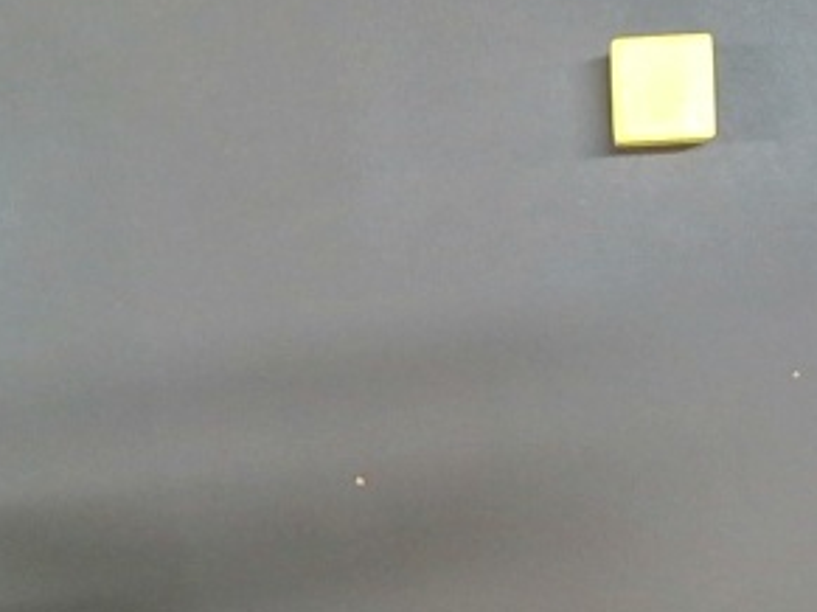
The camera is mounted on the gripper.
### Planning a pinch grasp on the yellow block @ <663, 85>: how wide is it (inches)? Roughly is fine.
2 in, roughly.

